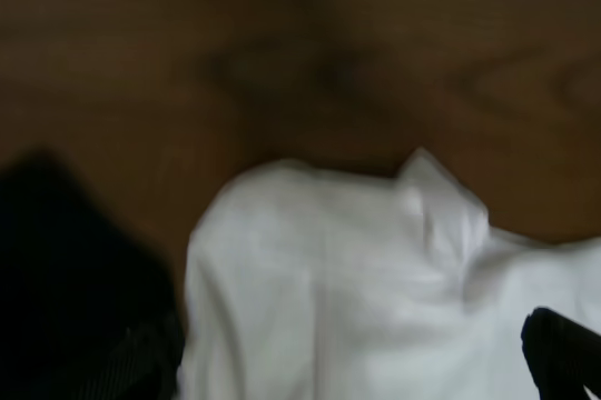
If the end effector travels 4.3 cm straight along where it's pointed, does it stop short of the black garment at (90, 338)?
Options: No | Yes
Yes
If I want the jaws centered on the black garment at (90, 338) vertically in the wrist view, how far up or down do I go?
Options: 10.1 cm down | 10.1 cm up
10.1 cm down
Euclidean distance, fingertips → the white garment at (363, 292)?
Options: 30.5 cm | 17.3 cm | 53.9 cm
17.3 cm
Sideways adjustment for the black garment at (90, 338)?
Options: 16.2 cm right | 16.2 cm left
16.2 cm left
